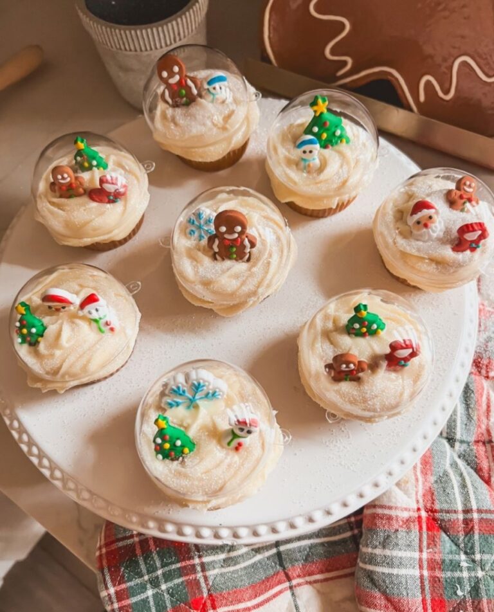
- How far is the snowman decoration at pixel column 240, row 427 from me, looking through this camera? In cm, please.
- 46.2 centimetres
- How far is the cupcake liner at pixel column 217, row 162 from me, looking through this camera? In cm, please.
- 55.9 centimetres
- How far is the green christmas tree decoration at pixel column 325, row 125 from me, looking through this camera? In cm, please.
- 53.0 centimetres
